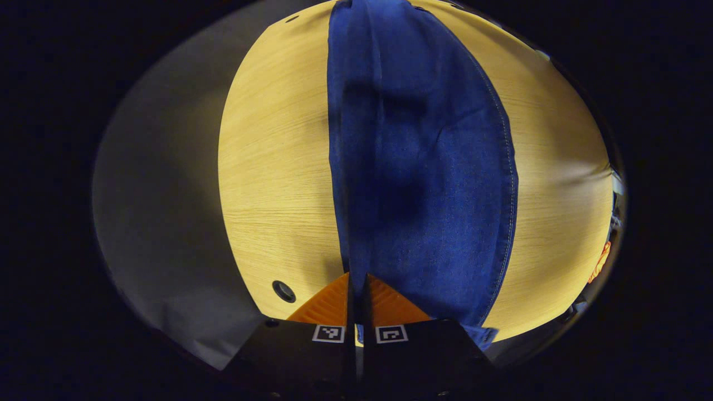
Which is at less depth: the spot at (375, 312) or the spot at (461, 132)?
The spot at (375, 312).
Please report the distance between the lens and the spot at (341, 328). I need it in millimeters. No need to be exact. Write numbers in words.
Sixty-six millimetres.
Work out how far the spot at (447, 180) is from the camera's viewpoint. I need it in millimeters. No need to be exact. Write numbers in words.
One hundred fifty millimetres.
Work out how far the spot at (337, 283) is from the camera's viewpoint. I need it in millimeters. No need to be exact. Write numbers in words.
One hundred twenty-nine millimetres.
